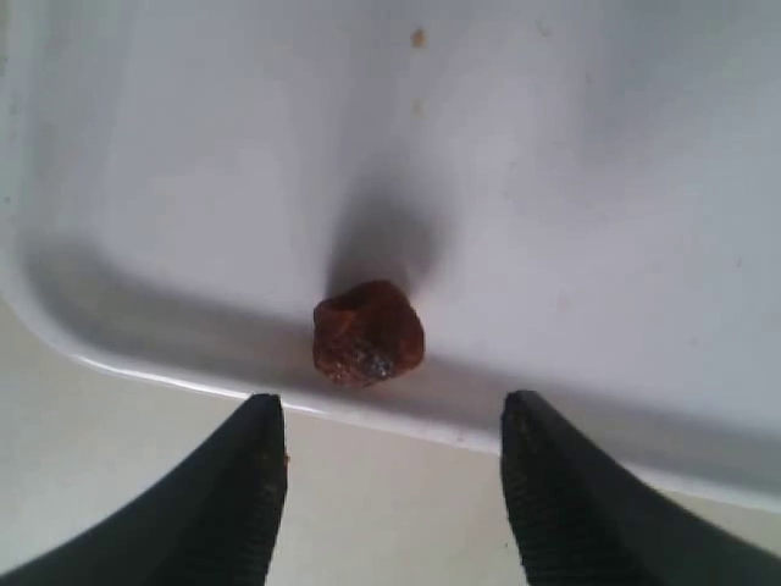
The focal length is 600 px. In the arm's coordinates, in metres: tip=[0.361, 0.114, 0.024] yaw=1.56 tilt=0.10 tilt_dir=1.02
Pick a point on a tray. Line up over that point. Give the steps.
Tray: pixel (554, 167)
Where the gripper would land: (388, 389)
Gap right in the picture: about 0.040 m
Gap up in the picture: about 0.045 m
Picture right, in the arm's axes = (cos(yaw), sin(yaw)) = (cos(1.56), sin(1.56)) = (0.011, 1.000)
Picture up, in the arm's axes = (-sin(yaw), cos(yaw)) = (-1.000, 0.011)
Move = gap right * picture right + gap up * picture up = 0.040 * (0.011, 1.000) + 0.045 * (-1.000, 0.011) = (-0.045, 0.040) m
New position = tip + move = (0.361, 0.114) + (-0.045, 0.040) = (0.316, 0.154) m
Length of the move = sqrt((-0.045)^2 + 0.040^2) = 0.060 m
Lined up before moving (within 0.02 m)? 0.060 >= 0.02, so no
